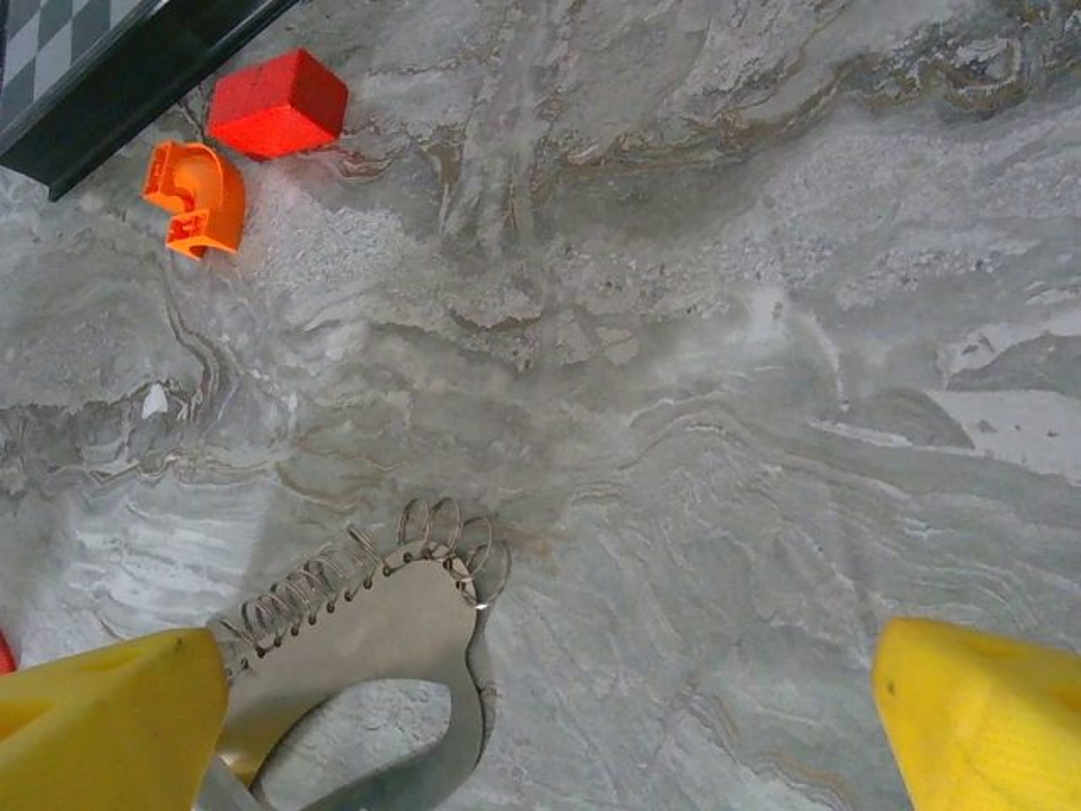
The red block at (276,108) is how far from the camera in cm? No need to be exact. Digits only.
Answer: 29
The red block at (276,108) — how long is it in cm? No need to be exact. Digits only.
Answer: 7
